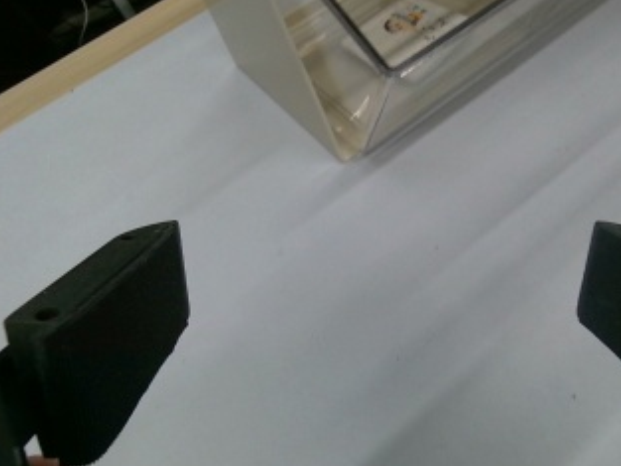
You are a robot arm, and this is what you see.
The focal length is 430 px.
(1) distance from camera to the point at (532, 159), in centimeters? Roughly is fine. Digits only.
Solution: 20
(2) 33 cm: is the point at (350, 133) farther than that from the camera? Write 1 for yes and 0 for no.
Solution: 0
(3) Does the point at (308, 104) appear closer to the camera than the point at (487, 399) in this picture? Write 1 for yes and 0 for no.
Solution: 0
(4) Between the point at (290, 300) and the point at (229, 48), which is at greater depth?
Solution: point at (229, 48)
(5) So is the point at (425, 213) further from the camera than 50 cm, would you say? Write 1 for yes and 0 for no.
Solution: 0
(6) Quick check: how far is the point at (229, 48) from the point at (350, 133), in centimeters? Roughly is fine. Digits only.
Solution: 12
